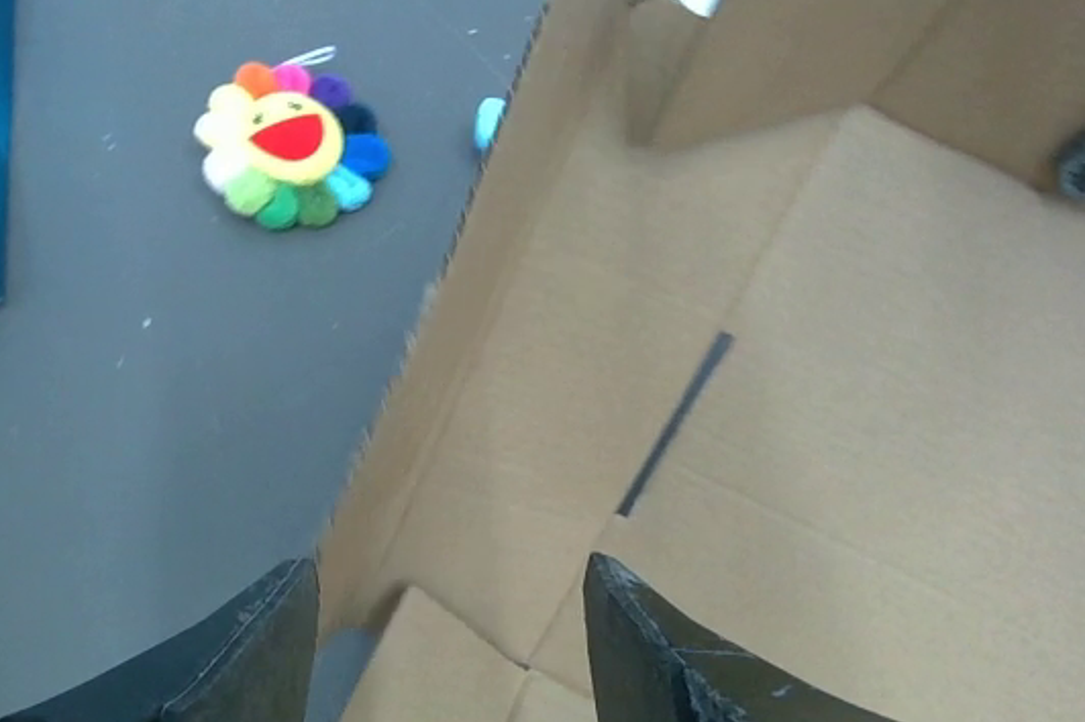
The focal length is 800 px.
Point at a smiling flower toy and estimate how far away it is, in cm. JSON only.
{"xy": [298, 156], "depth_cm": 30.2}
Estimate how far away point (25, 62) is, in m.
0.32
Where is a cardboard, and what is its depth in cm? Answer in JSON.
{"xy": [747, 345], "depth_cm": 20.7}
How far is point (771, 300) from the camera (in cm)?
20.3
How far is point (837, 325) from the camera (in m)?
0.20
